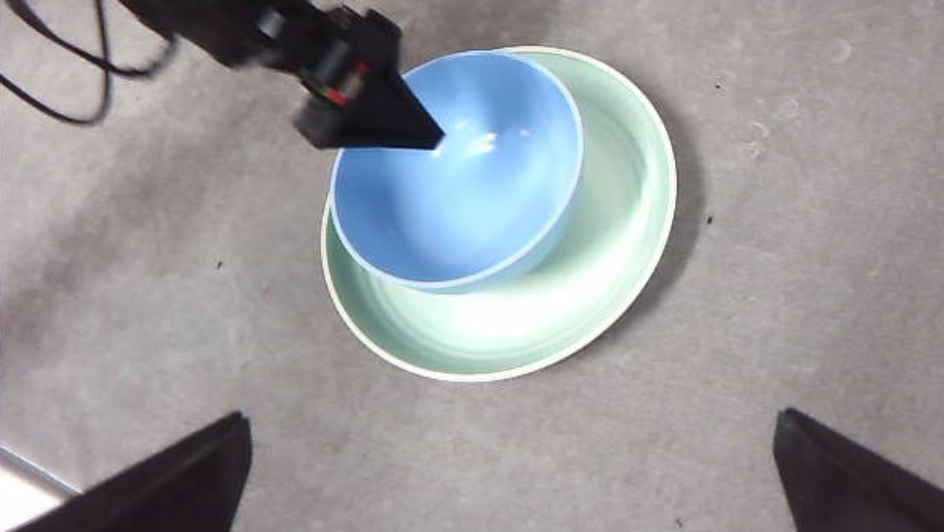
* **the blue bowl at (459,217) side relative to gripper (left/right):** left
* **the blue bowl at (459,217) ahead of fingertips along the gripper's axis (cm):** 28
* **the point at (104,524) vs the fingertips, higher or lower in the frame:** lower
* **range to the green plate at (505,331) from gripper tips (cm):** 25
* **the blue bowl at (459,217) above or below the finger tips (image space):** above
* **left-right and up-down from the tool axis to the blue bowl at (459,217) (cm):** left by 3, down by 5
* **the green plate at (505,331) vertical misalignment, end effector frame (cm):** down by 10
